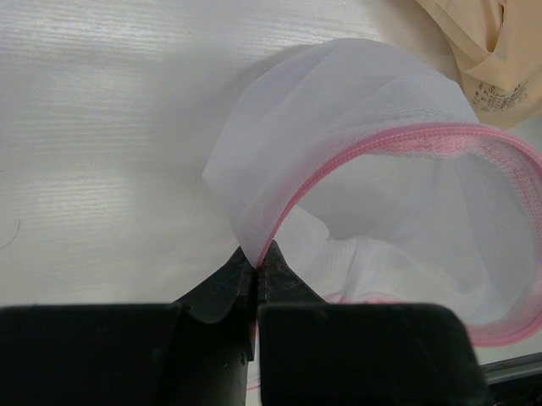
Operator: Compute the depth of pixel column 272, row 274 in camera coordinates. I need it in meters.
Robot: 0.098 m
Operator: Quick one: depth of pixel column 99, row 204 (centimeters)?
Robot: 20.5 cm
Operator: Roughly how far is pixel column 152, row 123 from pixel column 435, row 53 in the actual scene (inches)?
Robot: 7.7 in
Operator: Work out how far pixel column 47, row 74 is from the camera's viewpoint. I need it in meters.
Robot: 0.174 m
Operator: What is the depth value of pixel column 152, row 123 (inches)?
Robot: 7.7 in
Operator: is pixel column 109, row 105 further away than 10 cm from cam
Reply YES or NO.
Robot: YES
